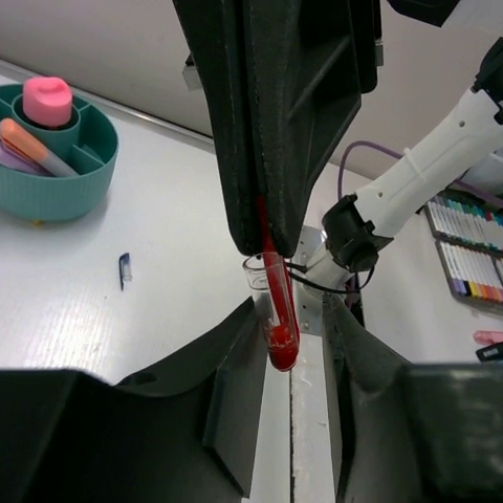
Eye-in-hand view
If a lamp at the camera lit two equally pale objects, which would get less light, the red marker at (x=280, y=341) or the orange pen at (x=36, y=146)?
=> the orange pen
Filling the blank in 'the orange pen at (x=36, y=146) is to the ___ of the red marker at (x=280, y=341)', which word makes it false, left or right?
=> right
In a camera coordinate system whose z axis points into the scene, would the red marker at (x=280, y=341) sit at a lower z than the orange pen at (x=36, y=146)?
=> yes
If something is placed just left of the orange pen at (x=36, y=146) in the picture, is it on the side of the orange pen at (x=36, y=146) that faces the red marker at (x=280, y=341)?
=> no
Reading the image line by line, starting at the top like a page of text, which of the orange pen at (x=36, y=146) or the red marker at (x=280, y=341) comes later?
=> the red marker
